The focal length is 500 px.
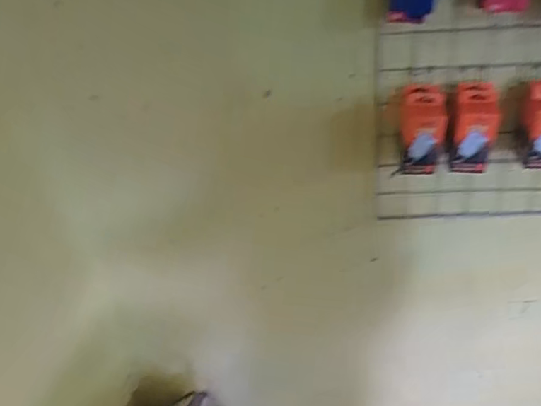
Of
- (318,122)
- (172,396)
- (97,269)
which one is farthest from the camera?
(172,396)

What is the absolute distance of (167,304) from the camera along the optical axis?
3.575ft

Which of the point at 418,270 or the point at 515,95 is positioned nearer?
the point at 515,95

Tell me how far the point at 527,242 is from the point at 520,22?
44.0 cm

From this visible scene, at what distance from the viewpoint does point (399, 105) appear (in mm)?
786

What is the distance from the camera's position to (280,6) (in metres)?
0.650

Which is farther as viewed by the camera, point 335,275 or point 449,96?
point 335,275

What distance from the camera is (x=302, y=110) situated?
2.702ft

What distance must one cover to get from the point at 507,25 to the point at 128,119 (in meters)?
0.617

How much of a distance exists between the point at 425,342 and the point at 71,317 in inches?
30.32

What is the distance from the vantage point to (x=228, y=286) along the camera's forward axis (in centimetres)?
108.5

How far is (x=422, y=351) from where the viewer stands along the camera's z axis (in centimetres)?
115.7

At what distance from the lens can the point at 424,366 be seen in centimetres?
118.1

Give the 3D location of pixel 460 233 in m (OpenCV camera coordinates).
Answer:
(0.369, 0.059, 0.966)

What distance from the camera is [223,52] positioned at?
0.828 m

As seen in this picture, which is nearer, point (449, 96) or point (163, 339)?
point (449, 96)

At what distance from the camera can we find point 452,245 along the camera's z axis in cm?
98.6

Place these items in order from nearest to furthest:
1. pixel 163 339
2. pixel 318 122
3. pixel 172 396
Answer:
pixel 318 122 < pixel 163 339 < pixel 172 396

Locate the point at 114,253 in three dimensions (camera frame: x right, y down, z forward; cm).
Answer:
(-30.1, 9.8, 97.4)

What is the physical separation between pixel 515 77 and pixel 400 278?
1.515ft

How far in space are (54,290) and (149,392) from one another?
0.469 m

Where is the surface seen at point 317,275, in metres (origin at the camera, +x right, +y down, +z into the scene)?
(0.099, 0.154, 1.057)

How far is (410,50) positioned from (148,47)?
0.392m
